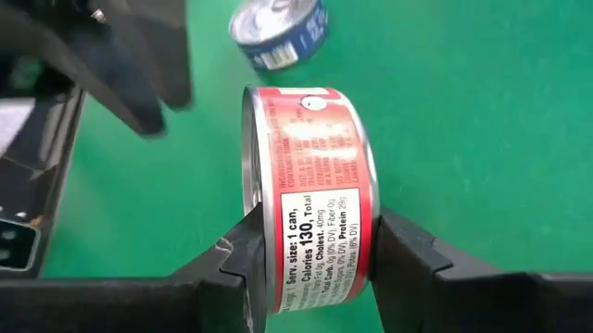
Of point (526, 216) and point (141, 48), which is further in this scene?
point (526, 216)

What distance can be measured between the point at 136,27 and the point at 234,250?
9.1 centimetres

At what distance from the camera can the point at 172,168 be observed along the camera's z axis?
0.852ft

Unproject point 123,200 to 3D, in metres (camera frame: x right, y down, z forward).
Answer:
(-0.153, 0.032, 0.269)

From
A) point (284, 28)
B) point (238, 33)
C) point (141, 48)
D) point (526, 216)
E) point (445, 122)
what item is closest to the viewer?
point (141, 48)

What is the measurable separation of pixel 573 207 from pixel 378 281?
10.6 cm

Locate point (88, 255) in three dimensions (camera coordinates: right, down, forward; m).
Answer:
(-0.174, 0.076, 0.252)

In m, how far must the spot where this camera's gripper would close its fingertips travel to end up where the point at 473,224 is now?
0.083

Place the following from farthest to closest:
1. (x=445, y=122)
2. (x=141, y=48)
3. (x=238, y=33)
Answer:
(x=238, y=33) → (x=445, y=122) → (x=141, y=48)

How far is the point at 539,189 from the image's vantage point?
0.454 ft

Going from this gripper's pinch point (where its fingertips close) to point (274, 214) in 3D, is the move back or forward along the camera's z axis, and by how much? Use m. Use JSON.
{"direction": "back", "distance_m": 0.030}

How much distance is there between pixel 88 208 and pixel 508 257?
1.081ft

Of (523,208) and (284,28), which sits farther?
(284,28)

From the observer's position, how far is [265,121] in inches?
3.45

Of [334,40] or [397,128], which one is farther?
[334,40]

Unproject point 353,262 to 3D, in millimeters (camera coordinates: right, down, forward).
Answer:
(17, 28, 86)

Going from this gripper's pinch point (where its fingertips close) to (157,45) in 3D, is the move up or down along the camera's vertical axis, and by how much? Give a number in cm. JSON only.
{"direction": "up", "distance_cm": 6.4}

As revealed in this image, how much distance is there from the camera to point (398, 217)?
90 millimetres

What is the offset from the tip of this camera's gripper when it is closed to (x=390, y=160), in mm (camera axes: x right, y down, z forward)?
(46, -21, 68)

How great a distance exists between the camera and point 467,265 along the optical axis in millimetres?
63

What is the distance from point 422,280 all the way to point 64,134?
44.5 cm

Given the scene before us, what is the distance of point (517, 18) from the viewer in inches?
7.39

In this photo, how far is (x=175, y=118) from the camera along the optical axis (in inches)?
11.69

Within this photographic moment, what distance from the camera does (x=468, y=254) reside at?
0.068 m

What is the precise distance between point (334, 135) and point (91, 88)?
10.7 cm

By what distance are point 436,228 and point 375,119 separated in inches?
3.10

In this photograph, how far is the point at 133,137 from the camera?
1.029 ft
